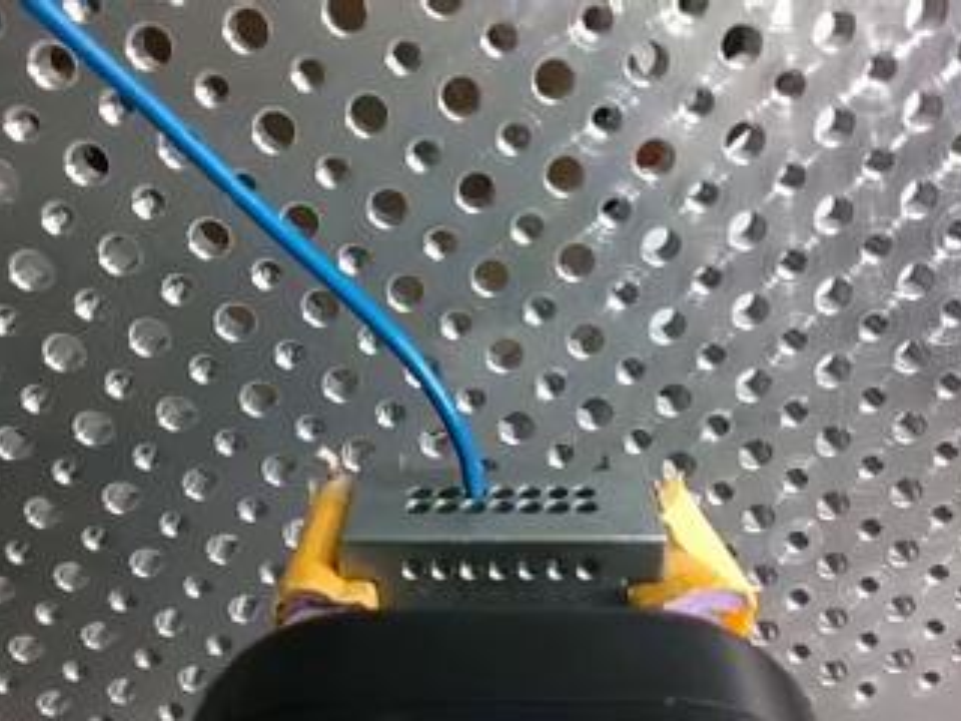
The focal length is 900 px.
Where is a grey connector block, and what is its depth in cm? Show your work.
Position in the image: (548, 545)
Edge pixels: (343, 539), (665, 539)
Size in pixels = 665 - 343 = 322 px
Actual size ≈ 4.3 cm
Depth = focal length × actual size / size in pixels = 900 × 4.3 / 322 = 12.0 cm
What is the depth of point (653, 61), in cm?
19.9
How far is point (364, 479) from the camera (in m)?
0.135
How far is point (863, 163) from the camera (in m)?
0.206
